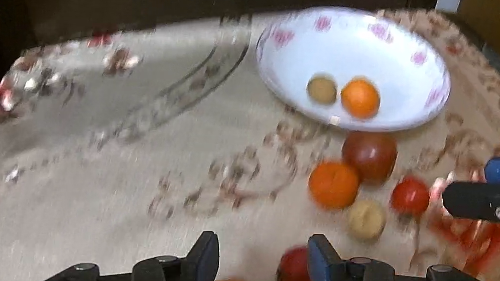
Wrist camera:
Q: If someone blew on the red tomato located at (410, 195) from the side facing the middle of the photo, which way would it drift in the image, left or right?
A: Right
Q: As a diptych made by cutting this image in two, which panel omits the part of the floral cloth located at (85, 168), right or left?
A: Right
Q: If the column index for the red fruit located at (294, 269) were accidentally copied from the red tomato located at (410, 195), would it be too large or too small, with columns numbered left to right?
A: Too large
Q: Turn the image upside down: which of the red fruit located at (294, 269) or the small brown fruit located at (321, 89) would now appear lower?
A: The small brown fruit
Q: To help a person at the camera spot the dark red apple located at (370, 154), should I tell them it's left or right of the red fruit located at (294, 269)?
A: Right
